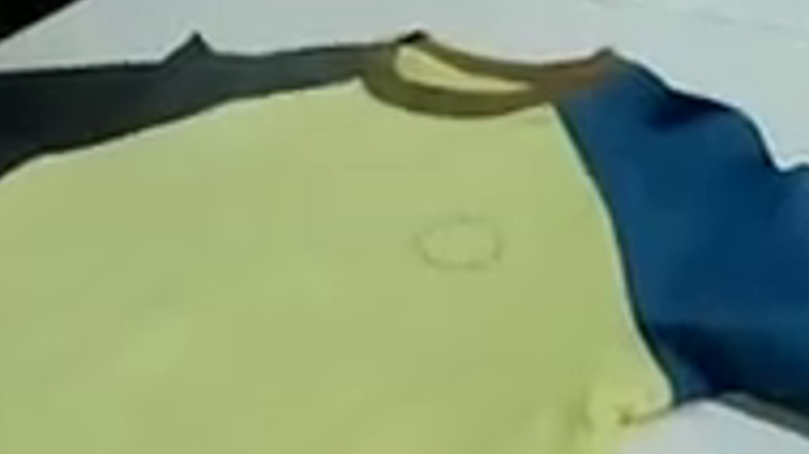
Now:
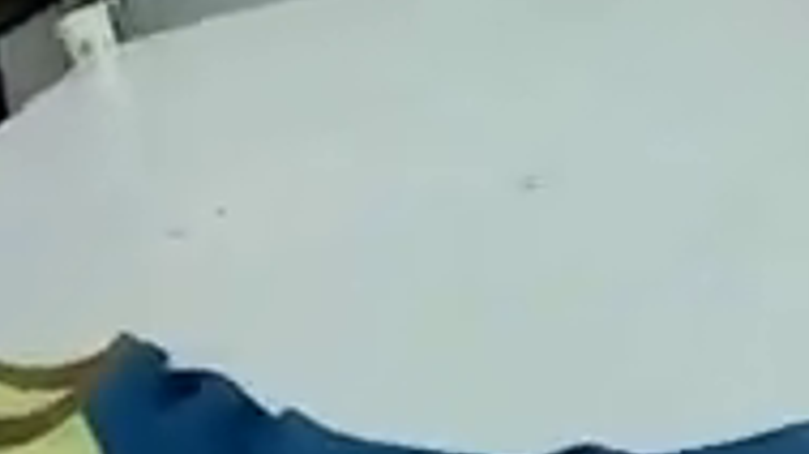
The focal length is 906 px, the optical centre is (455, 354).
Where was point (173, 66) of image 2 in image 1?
out of view
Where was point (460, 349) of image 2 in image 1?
out of view
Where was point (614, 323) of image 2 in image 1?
out of view
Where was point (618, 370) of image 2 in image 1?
out of view
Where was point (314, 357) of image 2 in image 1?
out of view
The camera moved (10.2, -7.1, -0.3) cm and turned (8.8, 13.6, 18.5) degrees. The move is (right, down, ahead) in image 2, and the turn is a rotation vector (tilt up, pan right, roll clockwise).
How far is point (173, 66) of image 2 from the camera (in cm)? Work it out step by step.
Match in image 1: out of view, so can't triangulate
Estimated depth: about 93.3 cm
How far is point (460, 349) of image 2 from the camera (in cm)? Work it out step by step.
Match in image 1: out of view, so can't triangulate
Estimated depth: about 39.8 cm
